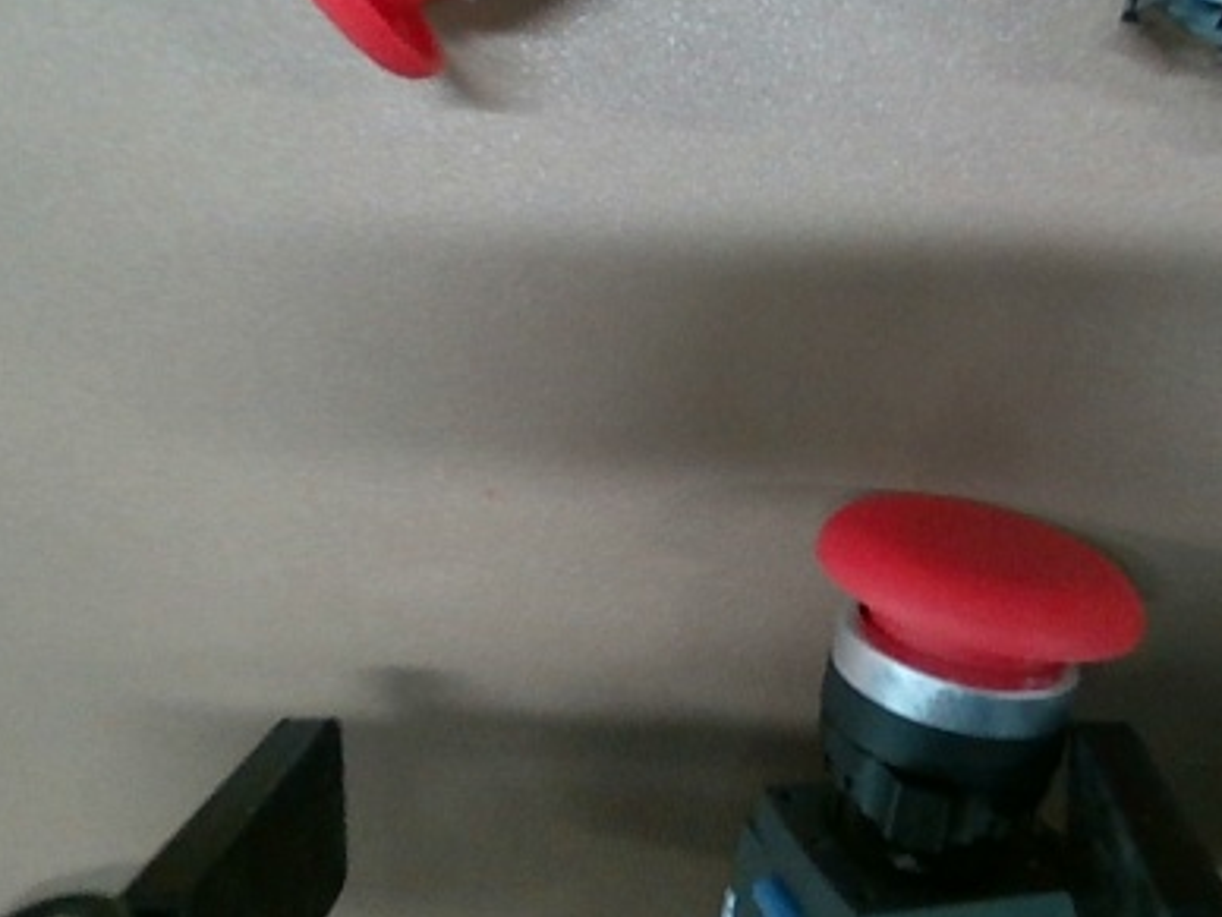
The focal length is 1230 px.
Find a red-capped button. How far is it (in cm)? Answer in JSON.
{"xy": [981, 590], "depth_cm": 13.6}
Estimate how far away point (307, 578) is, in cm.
16.3
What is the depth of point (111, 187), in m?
0.16
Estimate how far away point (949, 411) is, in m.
0.16
